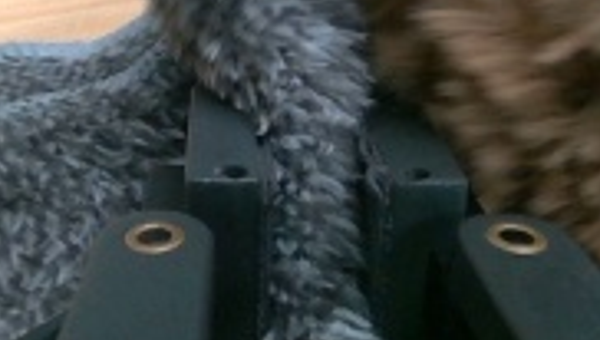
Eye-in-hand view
**Please tell me the depth of the surface at 146,242 as seen from the camera. Use m. Tell me briefly.**
Its depth is about 0.079 meters.

**What distance is the surface at 77,4 from the camera at in m? Tell me briefly.**
Maybe 0.201 meters.

**Checking: how far is the surface at 591,34 from my camera right now in m? Tell me briefly.**
Approximately 0.088 meters.

**Distance, the surface at 502,31 to the surface at 360,183 in m? Tell me briefly.**
Somewhere around 0.027 meters.

**quick check: the surface at 206,239 or the surface at 245,117 closer to cam? Tell me briefly.**
It looks like the surface at 206,239 is nearer.

